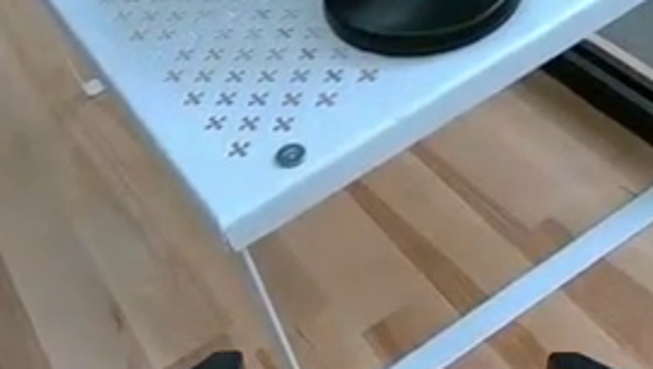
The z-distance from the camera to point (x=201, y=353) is 15.0 in.
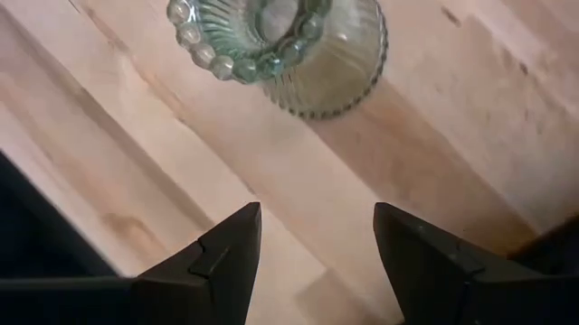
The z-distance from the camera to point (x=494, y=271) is 2.3 in.
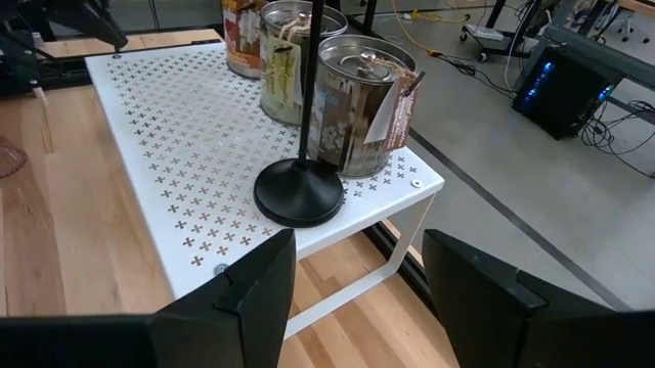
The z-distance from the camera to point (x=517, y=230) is 67.2 in.
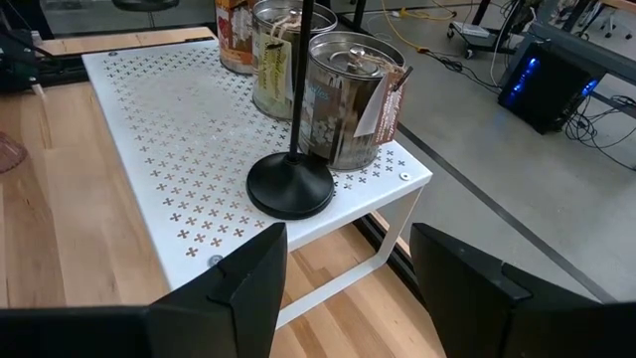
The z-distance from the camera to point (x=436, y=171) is 75.9 in.
